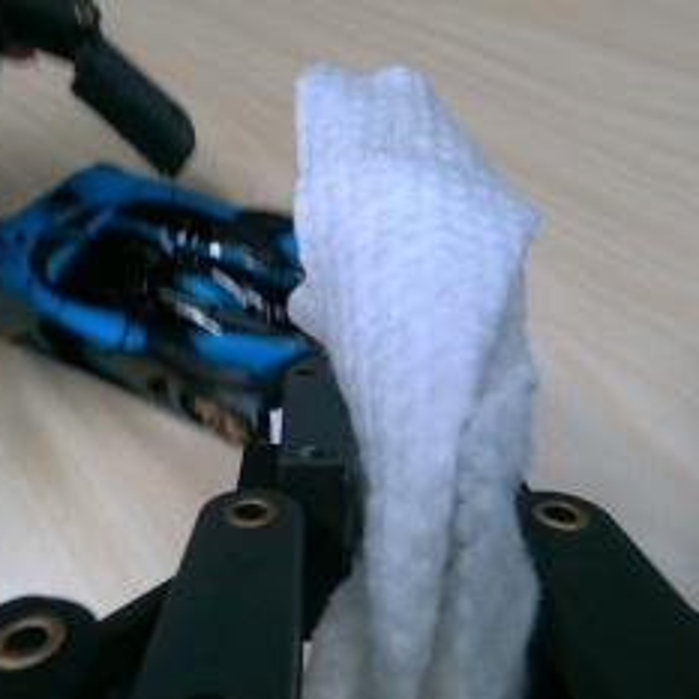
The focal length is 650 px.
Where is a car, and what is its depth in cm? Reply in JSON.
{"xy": [154, 271], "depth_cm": 17.4}
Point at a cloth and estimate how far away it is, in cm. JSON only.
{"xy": [415, 226], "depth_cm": 8.6}
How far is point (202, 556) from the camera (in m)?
0.065
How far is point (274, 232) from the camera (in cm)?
17.8
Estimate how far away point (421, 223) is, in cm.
8.6
